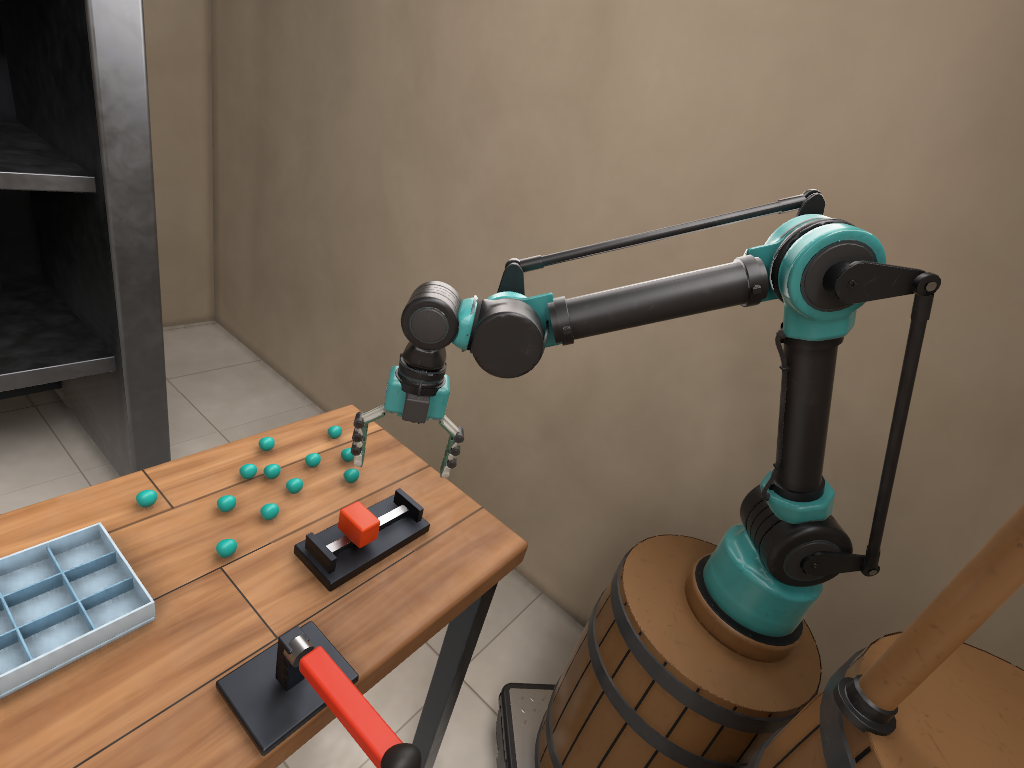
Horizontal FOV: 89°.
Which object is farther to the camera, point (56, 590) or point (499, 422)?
point (499, 422)

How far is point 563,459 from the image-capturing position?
5.310 feet

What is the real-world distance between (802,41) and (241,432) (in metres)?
2.180

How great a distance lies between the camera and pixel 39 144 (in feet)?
4.553

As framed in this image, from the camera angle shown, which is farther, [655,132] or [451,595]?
[655,132]

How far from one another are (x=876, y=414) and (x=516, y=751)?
1.084 meters

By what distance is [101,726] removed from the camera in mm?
528

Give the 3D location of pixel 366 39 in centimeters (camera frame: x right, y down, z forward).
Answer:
(-47.4, -112.3, 170.6)

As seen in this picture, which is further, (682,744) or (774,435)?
(774,435)

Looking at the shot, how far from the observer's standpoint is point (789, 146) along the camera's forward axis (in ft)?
3.523

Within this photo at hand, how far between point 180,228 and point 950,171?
286.4cm

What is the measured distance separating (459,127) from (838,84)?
98.2 cm

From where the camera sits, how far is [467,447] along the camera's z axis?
1.868 meters

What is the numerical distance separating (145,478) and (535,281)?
1057mm

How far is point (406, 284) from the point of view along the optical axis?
1862mm

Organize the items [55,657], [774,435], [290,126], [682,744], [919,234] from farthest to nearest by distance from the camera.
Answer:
[290,126], [774,435], [919,234], [682,744], [55,657]

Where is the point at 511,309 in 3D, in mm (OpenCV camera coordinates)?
(-1, -91, 640)

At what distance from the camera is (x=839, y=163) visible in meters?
1.030

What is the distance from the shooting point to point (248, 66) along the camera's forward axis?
6.977 feet

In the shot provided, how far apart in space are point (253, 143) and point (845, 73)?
85.75 inches

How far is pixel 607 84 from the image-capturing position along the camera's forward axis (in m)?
1.268

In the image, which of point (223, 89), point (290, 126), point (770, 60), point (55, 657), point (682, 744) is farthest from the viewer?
point (223, 89)

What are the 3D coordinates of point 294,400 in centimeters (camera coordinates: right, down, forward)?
(-100.1, 7.6, 240.6)
